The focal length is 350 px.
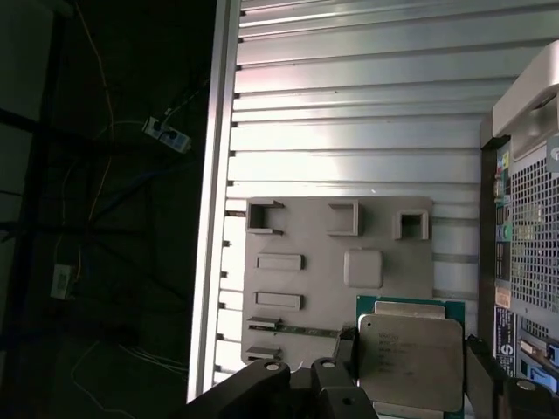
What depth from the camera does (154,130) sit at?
4.784ft

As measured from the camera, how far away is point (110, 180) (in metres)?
1.50

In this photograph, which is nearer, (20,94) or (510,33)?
(510,33)

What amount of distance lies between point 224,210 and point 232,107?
5.55 inches

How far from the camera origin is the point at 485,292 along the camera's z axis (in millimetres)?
349

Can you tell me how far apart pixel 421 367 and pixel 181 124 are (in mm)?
1432

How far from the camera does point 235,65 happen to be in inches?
18.54

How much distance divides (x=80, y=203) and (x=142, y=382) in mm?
814

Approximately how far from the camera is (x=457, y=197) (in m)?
0.38

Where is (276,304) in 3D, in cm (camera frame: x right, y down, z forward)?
(-0.2, 10.5, 41.1)

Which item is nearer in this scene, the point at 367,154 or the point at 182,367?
the point at 367,154

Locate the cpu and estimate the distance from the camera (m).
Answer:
(410,358), 0.155 m

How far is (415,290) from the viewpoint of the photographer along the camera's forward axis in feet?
1.25

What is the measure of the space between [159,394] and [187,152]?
0.96m

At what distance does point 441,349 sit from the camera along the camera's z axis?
153 millimetres

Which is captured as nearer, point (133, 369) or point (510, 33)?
point (510, 33)

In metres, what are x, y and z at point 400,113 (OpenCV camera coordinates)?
(0.144, -0.120, 0.406)

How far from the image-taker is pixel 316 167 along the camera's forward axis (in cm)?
42.9
